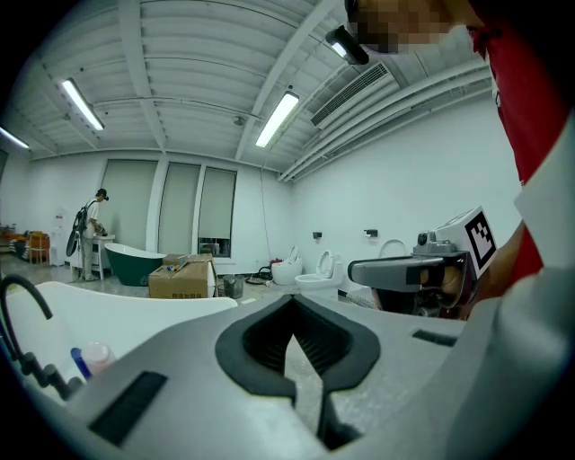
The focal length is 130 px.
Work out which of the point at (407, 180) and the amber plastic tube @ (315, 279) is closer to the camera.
No amber plastic tube in this image

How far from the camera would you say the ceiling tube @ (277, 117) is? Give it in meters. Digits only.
1.59

